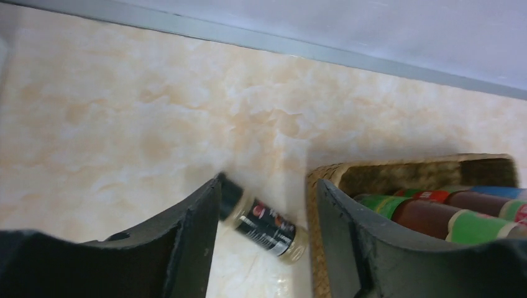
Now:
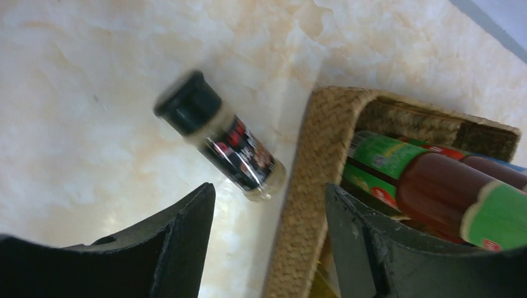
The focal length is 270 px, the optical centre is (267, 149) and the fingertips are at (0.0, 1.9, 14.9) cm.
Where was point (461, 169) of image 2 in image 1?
[434, 208]
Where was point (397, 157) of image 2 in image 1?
[385, 210]
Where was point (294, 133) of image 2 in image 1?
[301, 212]
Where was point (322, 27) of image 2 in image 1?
[298, 127]
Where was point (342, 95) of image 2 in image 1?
[325, 173]
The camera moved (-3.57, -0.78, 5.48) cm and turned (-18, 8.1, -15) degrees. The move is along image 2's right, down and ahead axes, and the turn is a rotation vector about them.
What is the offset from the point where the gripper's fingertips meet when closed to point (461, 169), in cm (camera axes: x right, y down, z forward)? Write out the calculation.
Match in image 1: (434, 208)
Lens distortion: small
With the camera's turn undone = (434, 208) rotated by (18, -8.1, 15) degrees = (372, 154)
Disparity in x = 372 - 461 = -89 px
Pixels from centre = 372 - 267 = 105 px
Depth = (focal length * move right - pixels from centre * move ahead) / disparity = (270 * (-3.57) - 105 * 5.48) / (-89) = (-963.9 - 575.4) / (-89) = -1539.3 / (-89) = 17.3 cm
Right of the camera ~ 12.6 cm
Down from the camera ~ 1.4 cm
From the fingertips = (right, down, depth) - fingertips = (12.6, 1.4, 17.3) - (0.0, 1.9, 14.9) = (12.6, -0.5, 2.4) cm
Between the fingers? no
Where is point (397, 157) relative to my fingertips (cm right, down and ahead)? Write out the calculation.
Match in image 1: (385, 210)
Lens distortion: small
With the camera's turn undone = (385, 210) rotated by (18, -8.1, 15) degrees = (332, 146)
Disparity in x = 332 - 397 = -65 px
Pixels from centre = 332 - 267 = 65 px
Depth = (focal length * move right - pixels from centre * move ahead) / disparity = (270 * (-3.57) - 65 * 5.48) / (-65) = (-963.9 - 356.2) / (-65) = -1320.1 / (-65) = 20.3 cm
Right of the camera = (x - centre x) * depth / focal length = (397 - 267) * 20.3 / 270 = 9.8 cm
Down from the camera = (y - centre y) * depth / focal length = (157 - 149) * 20.3 / 270 = 0.6 cm
From the fingertips = (right, down, depth) - fingertips = (9.8, 0.6, 20.3) - (0.0, 1.9, 14.9) = (9.8, -1.3, 5.4) cm
Between the fingers? no
